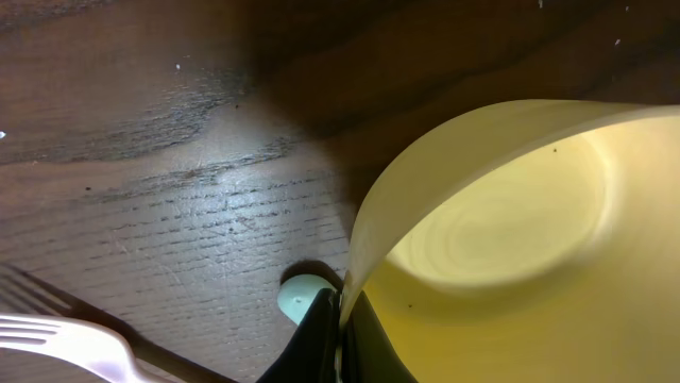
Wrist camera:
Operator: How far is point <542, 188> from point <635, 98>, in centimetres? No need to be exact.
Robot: Close to 4 cm.
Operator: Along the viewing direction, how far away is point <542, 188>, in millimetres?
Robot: Looks like 115 mm.
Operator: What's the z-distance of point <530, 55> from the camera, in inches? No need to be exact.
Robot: 4 in from the camera.
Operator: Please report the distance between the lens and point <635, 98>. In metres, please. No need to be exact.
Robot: Looks like 0.11 m.
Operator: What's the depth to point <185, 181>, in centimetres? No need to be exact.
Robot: The depth is 11 cm.
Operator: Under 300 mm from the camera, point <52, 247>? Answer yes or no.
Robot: Yes.
